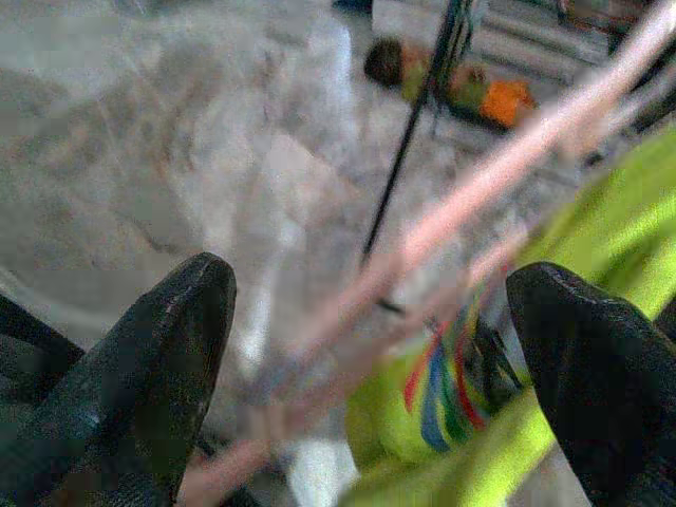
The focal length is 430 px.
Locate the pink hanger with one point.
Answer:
(496, 174)

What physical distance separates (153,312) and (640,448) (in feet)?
0.251

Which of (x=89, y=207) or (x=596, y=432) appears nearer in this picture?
(x=596, y=432)

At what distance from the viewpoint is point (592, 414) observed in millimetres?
73

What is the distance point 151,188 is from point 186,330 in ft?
3.258

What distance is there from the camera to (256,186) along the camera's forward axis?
1.011m

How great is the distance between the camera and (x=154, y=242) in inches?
35.14

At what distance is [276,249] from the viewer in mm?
911

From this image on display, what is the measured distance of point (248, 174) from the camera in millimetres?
1030

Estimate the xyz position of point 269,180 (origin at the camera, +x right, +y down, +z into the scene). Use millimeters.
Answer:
(-158, -161, 1027)

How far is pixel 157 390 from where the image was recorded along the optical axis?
0.211 ft

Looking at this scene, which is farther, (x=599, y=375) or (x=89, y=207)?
(x=89, y=207)

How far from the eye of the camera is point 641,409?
61 millimetres

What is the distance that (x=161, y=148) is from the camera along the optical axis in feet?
3.450

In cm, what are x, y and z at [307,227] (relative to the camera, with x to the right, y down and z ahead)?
(-6.3, -4.4, 95.3)

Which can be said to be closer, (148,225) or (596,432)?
(596,432)

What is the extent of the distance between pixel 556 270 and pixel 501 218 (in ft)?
3.273

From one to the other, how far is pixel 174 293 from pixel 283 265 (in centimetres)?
82.0
